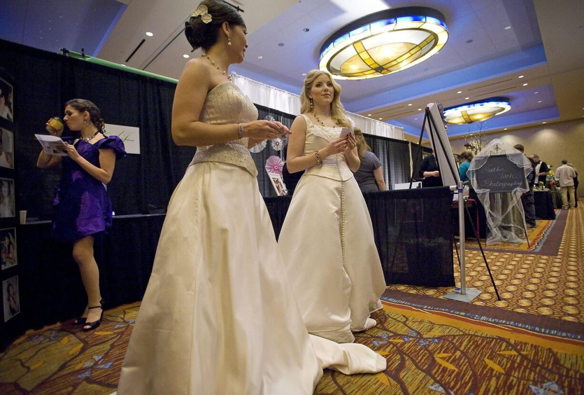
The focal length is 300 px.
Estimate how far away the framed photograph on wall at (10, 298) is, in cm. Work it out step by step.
Endpoints: (10, 277), (11, 318)
Actual span ≈ 28.8 cm
Span in the image = √((11 - 10)² + (318 - 277)²) = 41 px
Distance from the camera = focal length × actual span / span in the image = 300 × 28.8 / 41 = 210.7 cm
